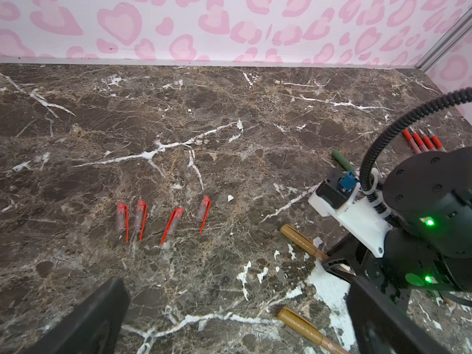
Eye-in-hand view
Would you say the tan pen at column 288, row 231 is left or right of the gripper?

right

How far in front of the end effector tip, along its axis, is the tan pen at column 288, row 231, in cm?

20.4 centimetres

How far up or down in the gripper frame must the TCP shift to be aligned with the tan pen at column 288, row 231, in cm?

16.3 centimetres down

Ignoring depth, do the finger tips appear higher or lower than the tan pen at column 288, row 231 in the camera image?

lower

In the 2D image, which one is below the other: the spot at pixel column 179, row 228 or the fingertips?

the fingertips

